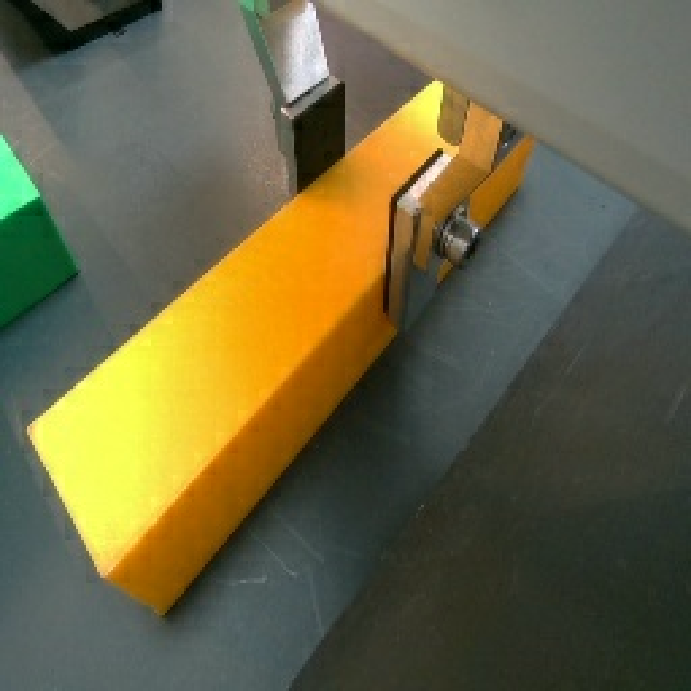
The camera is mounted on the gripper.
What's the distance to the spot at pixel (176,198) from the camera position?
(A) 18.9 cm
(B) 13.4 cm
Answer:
(A)
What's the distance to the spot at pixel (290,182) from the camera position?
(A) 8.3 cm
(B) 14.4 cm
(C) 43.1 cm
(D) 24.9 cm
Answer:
(B)
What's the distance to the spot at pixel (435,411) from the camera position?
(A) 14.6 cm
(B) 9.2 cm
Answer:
(A)
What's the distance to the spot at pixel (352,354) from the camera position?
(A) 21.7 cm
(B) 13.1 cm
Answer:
(B)
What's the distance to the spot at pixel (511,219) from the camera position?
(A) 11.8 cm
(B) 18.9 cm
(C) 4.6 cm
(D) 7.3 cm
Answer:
(B)
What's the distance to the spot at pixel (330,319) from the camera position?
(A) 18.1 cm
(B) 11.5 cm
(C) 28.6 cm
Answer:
(B)
